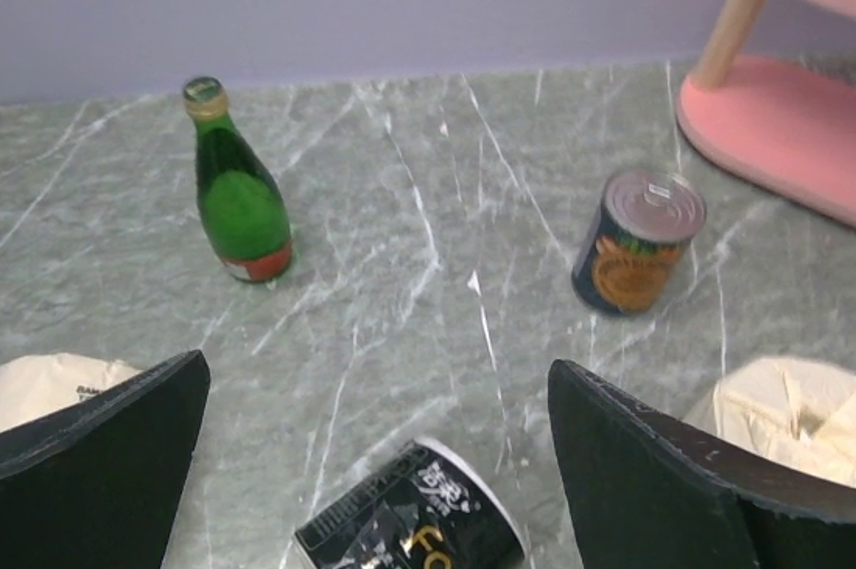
Suppose a coordinate system puts the green bottle at column 240, row 202 at a higher x than the tin can at column 648, row 218. Toward which image side, left or right, does x increase? -> left
To swap the places of the green bottle at column 240, row 202 and the tin can at column 648, row 218, which way in the image must the green bottle at column 240, row 202 move, right or left? -> right
